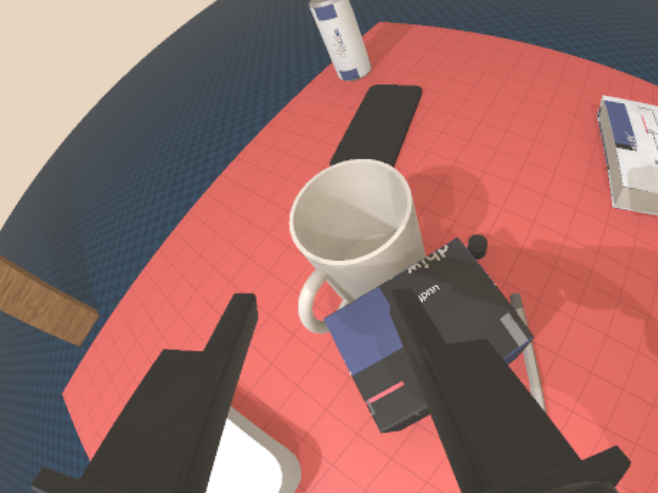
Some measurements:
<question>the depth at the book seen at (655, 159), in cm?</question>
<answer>Approximately 22.0 centimeters</answer>
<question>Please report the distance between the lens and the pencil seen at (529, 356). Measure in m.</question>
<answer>Approximately 0.222 meters</answer>
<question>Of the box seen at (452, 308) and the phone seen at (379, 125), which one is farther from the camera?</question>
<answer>The phone</answer>
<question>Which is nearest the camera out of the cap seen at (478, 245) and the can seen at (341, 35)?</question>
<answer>The cap</answer>
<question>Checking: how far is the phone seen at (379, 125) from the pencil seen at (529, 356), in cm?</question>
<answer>Approximately 30.0 centimeters</answer>
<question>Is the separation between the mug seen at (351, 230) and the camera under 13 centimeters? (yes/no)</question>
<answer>No</answer>
